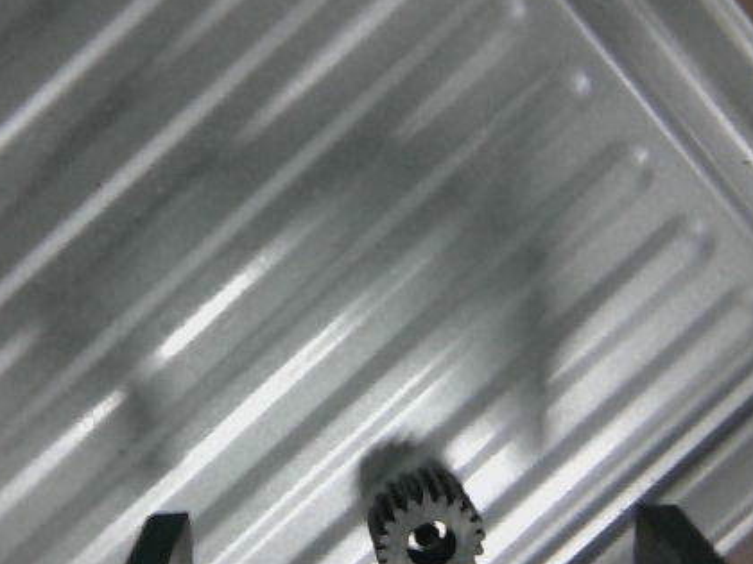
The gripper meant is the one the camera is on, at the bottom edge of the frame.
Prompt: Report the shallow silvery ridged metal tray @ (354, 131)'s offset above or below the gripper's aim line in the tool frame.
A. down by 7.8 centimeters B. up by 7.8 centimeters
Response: B.

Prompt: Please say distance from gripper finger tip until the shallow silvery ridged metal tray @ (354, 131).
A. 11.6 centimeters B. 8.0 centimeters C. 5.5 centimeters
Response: B.

